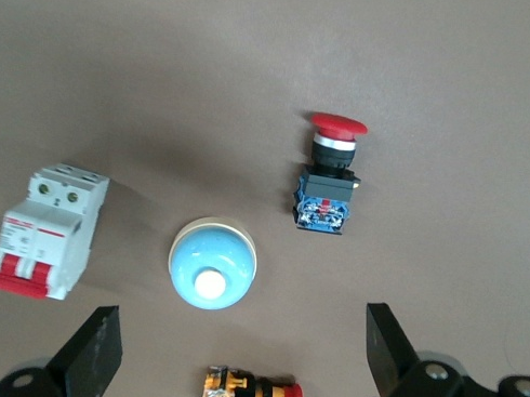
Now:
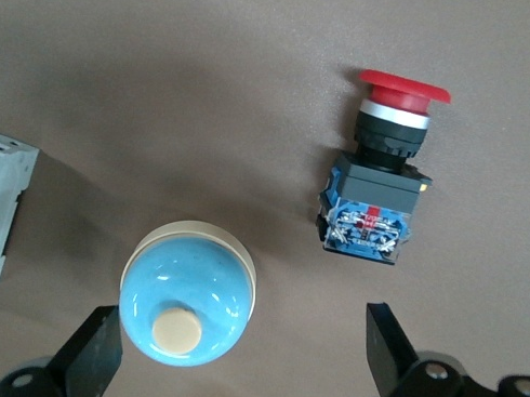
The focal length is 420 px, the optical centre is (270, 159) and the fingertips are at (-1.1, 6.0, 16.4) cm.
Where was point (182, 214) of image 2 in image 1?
[204, 213]
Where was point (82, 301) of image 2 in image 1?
[141, 275]
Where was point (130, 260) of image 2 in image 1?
[174, 244]
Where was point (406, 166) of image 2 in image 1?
[346, 171]
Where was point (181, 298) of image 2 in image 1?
[210, 265]
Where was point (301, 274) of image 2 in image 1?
[284, 245]
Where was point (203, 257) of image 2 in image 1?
[221, 239]
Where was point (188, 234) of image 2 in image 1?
[210, 225]
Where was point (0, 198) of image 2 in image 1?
[93, 211]
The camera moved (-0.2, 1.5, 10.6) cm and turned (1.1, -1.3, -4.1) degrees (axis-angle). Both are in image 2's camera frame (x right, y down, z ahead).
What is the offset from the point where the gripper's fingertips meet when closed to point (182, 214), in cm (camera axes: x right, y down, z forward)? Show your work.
Same point in image 1: (204, 213)
Lens distortion: small
Without the rotation = (204, 213) rotated by (-1.1, 1.3, 4.1) degrees = (210, 216)
Parallax in x = 210 - 182 = 28 px
Pixels from centre = 210 - 270 = -60 px
Depth = (focal length * move right - pixels from centre * move ahead) / parallax = (420 * (-0.2) - (-60) * 10.6) / 28 = (-84 - (-636)) / 28 = 552 / 28 = 19.7 cm
Right of the camera = (x - centre x) * depth / focal length = (182 - 270) * 19.7 / 420 = -4.1 cm
Down from the camera = (y - centre y) * depth / focal length = (214 - 159) * 19.7 / 420 = 2.6 cm
Offset = (right, down, depth) - fingertips = (-4.1, 2.6, 19.7) - (-1.1, 6.0, 16.4) = (-3.0, -3.4, 3.3) cm
Between the fingers? no
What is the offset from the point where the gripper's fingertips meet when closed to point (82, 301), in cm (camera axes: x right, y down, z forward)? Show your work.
Same point in image 1: (141, 275)
Lens distortion: small
Without the rotation = (141, 275) rotated by (-1.1, 1.3, 4.1) degrees = (142, 274)
Parallax in x = 142 - 82 = 60 px
Pixels from centre = 142 - 270 = -128 px
Depth = (focal length * move right - pixels from centre * move ahead) / parallax = (420 * (-0.2) - (-128) * 10.6) / 60 = (-84 - (-1356.8)) / 60 = 1272.8 / 60 = 21.2 cm
Right of the camera = (x - centre x) * depth / focal length = (82 - 270) * 21.2 / 420 = -9.5 cm
Down from the camera = (y - centre y) * depth / focal length = (301 - 159) * 21.2 / 420 = 7.2 cm
Offset = (right, down, depth) - fingertips = (-9.5, 7.2, 21.2) - (-1.1, 6.0, 16.4) = (-8.4, 1.2, 4.8) cm
Between the fingers? no
